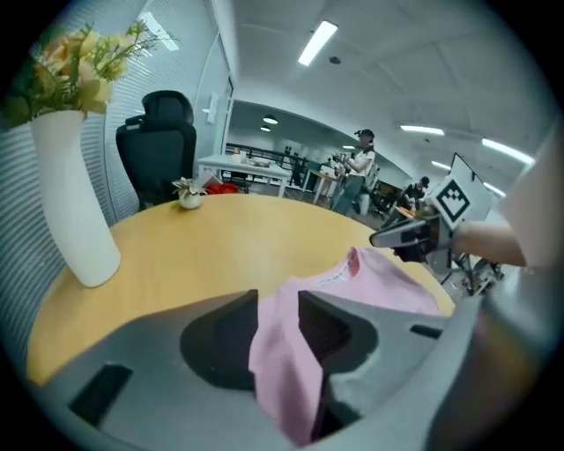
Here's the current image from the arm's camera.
| farther from camera (pixel x=366, y=222 vs pixel x=274, y=185) | pixel x=274, y=185 |
| farther from camera (pixel x=258, y=180 vs pixel x=250, y=230) | pixel x=258, y=180 |
| farther from camera (pixel x=209, y=266 vs pixel x=328, y=320) | pixel x=209, y=266 |
| depth of pixel x=200, y=259 | 21.2 cm |
